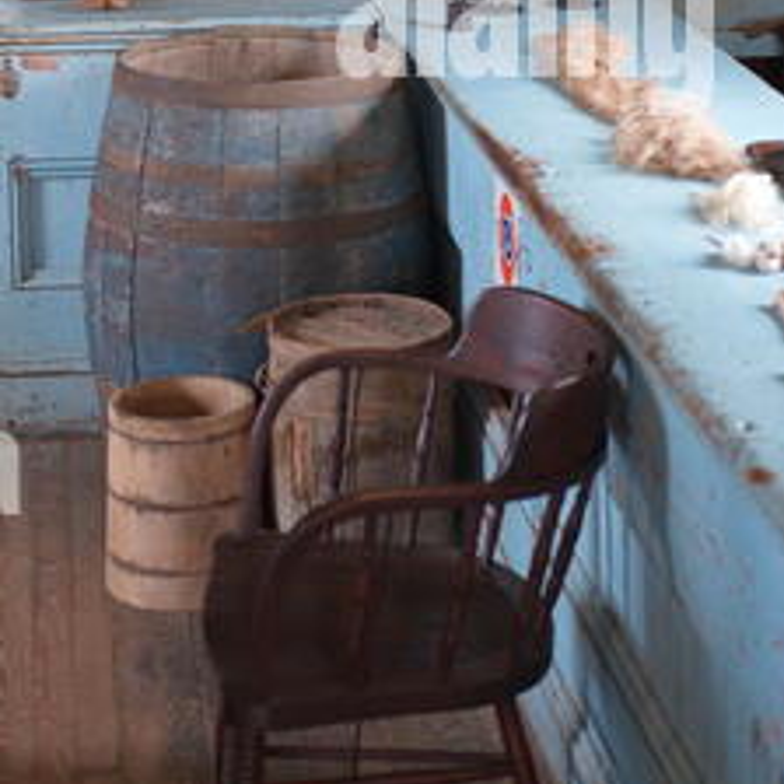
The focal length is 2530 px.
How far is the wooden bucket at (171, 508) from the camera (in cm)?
429.7
